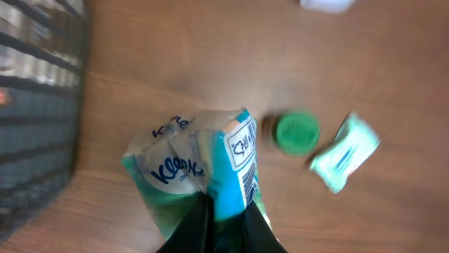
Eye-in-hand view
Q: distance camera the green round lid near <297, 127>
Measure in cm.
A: Around 33.3 cm.
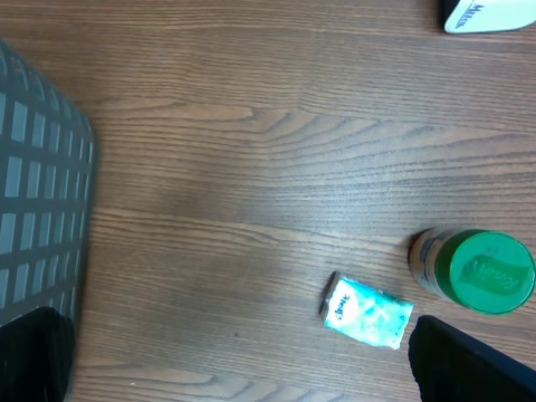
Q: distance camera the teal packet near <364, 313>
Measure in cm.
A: Around 34.3 cm.
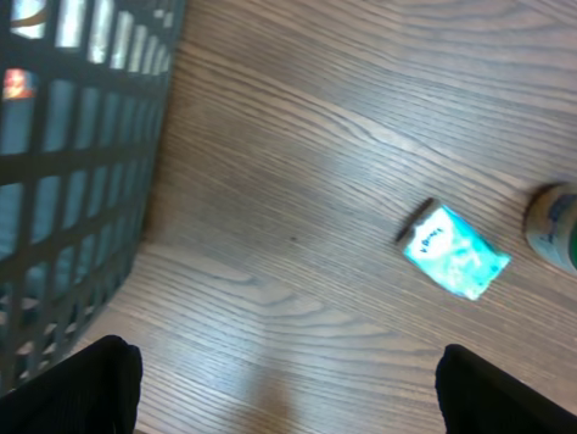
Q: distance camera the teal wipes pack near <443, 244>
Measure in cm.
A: Around 31.3 cm.
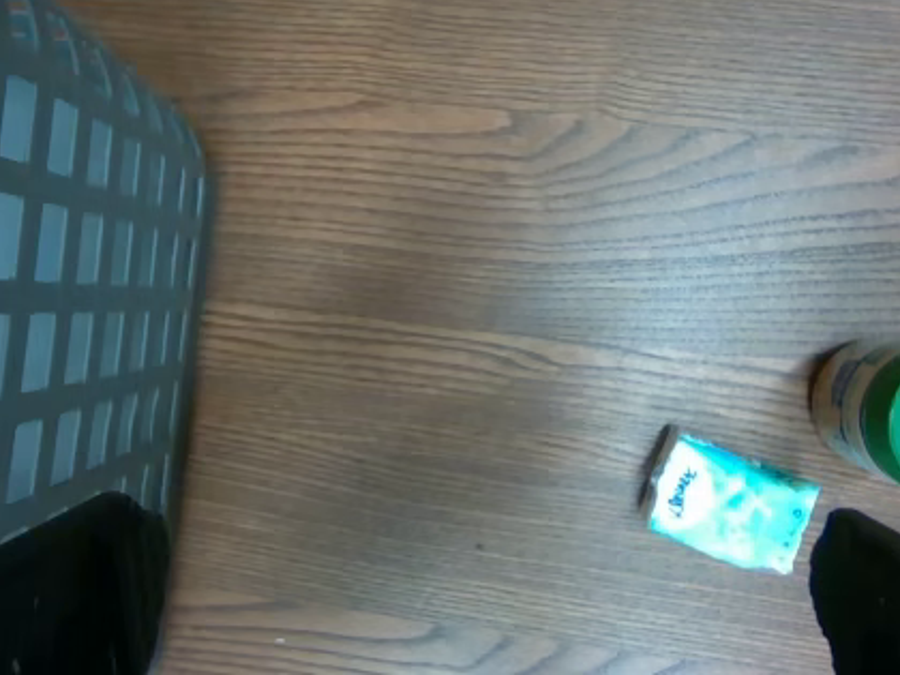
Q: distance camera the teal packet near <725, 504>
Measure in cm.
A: Around 34.3 cm.
